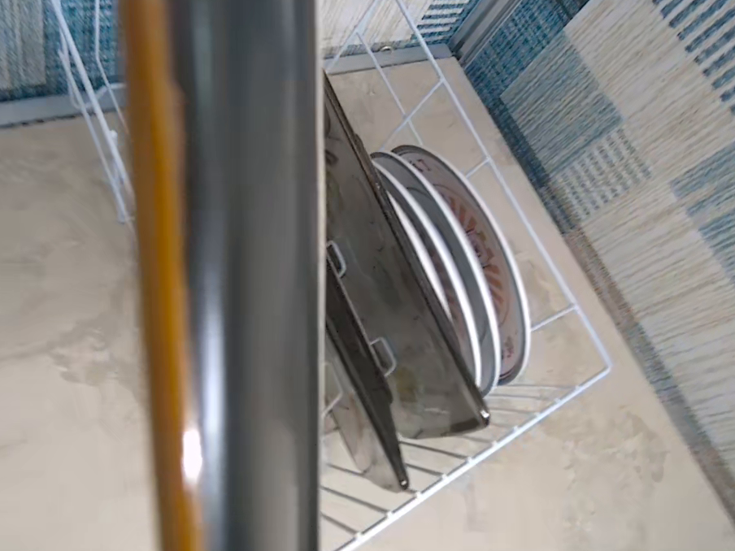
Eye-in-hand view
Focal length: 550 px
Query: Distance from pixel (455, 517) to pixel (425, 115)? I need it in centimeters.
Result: Best guess: 43.7 cm.
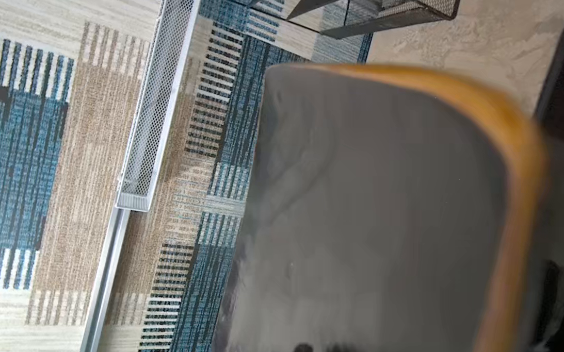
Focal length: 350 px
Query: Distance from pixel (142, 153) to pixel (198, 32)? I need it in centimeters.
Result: Best guess: 24.0 cm.
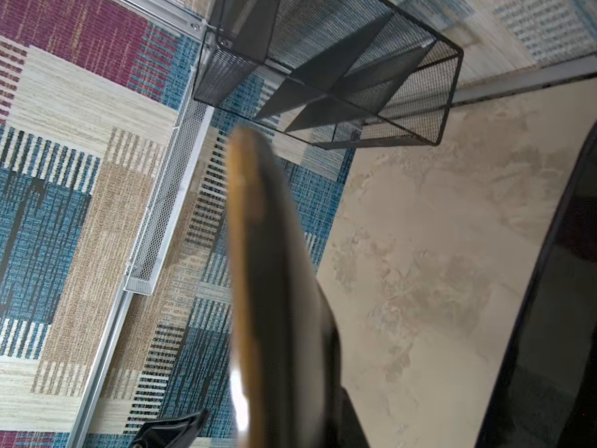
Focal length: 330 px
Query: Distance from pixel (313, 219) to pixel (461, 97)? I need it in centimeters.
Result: Best guess: 43.8 cm.
